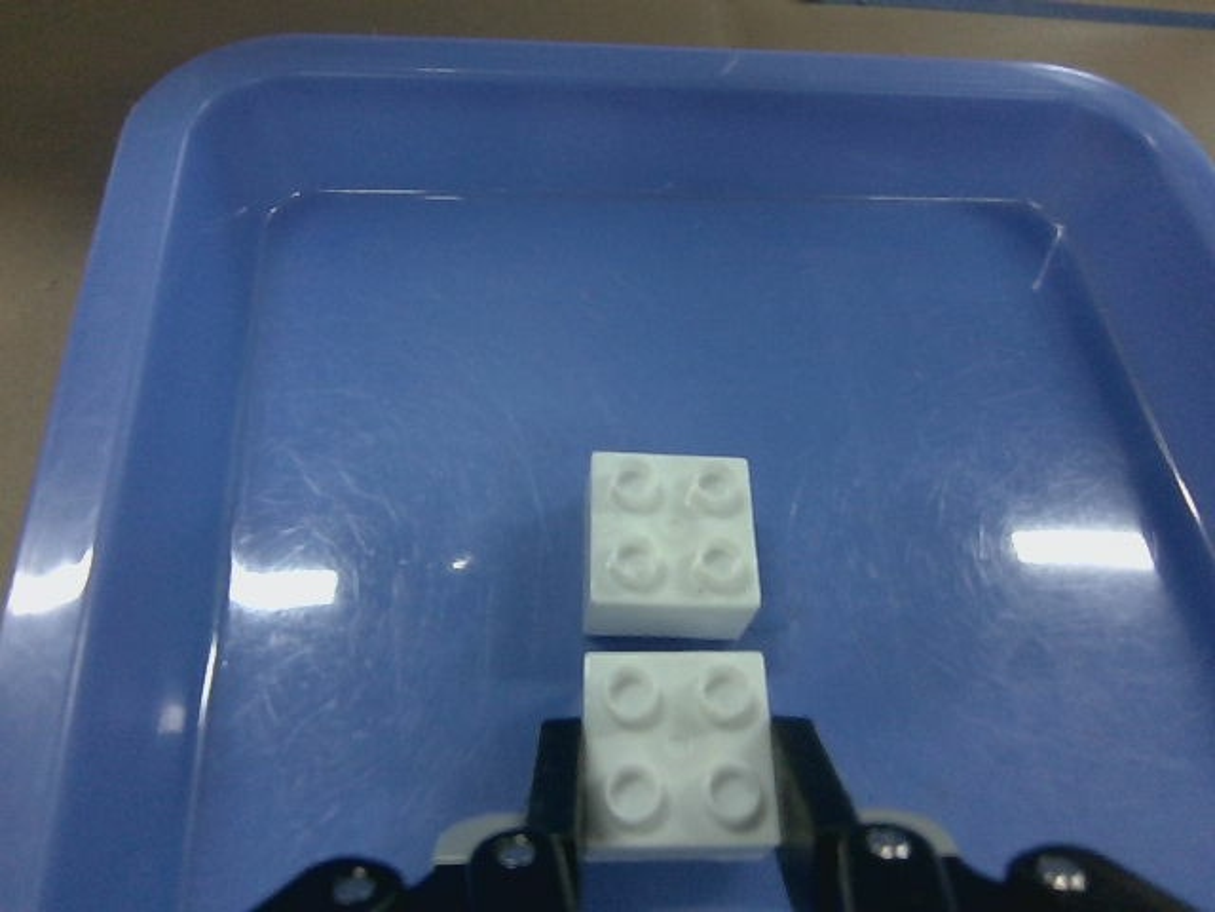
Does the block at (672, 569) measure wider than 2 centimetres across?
yes
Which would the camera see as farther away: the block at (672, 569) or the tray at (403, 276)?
Farther: the tray
